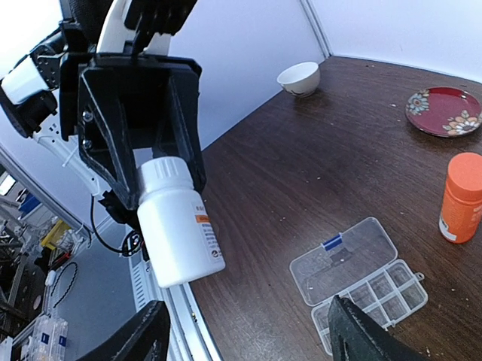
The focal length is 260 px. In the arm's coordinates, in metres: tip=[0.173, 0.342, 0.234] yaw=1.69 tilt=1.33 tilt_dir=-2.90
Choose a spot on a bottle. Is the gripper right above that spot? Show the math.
Bottle: pixel (177, 226)
Going straight down, the gripper lands: below the image
Offset right in the image: about -0.016 m
Offset up in the image: about 0.029 m
Image right, in the arm's axes = (cos(yaw), sin(yaw)) = (cos(1.69), sin(1.69)) = (-0.119, 0.993)
Image up, in the arm's axes = (-sin(yaw), cos(yaw)) = (-0.993, -0.119)
Move = offset right * image right + offset up * image up = -0.016 * (-0.119, 0.993) + 0.029 * (-0.993, -0.119) = (-0.027, -0.019) m
Target = tip + move = (0.173, 0.342) + (-0.027, -0.019) = (0.146, 0.323) m
Distance to move = sqrt((-0.027)^2 + (-0.019)^2) = 0.033 m
Lined up (within 0.02 m)? 0.033 >= 0.02, so no
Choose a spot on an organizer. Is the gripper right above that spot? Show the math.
Organizer: pixel (361, 282)
Going straight down, the gripper lands: below the image
Offset right in the image: about 0.045 m
Offset up in the image: about 0.091 m
Image right, in the arm's axes = (cos(yaw), sin(yaw)) = (cos(1.69), sin(1.69)) = (-0.119, 0.993)
Image up, in the arm's axes = (-sin(yaw), cos(yaw)) = (-0.993, -0.119)
Move = offset right * image right + offset up * image up = 0.045 * (-0.119, 0.993) + 0.091 * (-0.993, -0.119) = (-0.096, 0.034) m
Target = tip + move = (0.173, 0.342) + (-0.096, 0.034) = (0.077, 0.376) m
Distance to move = sqrt((-0.096)^2 + 0.034^2) = 0.102 m
Lined up (within 0.02 m)? 0.102 >= 0.02, so no
